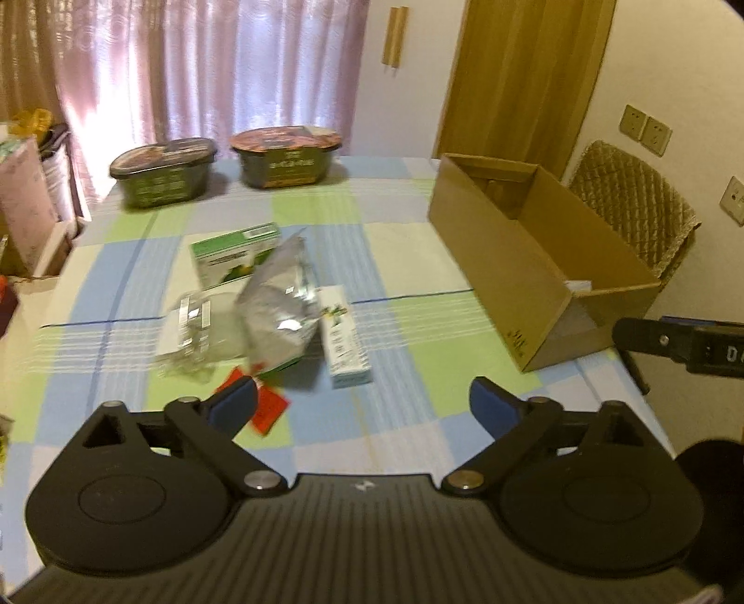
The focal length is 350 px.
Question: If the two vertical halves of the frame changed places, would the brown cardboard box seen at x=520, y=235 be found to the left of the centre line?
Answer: Yes

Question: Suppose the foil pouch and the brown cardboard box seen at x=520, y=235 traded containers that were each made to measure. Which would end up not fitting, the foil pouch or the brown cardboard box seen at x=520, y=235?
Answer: The brown cardboard box

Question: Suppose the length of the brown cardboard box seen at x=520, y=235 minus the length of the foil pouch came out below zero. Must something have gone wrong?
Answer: Yes

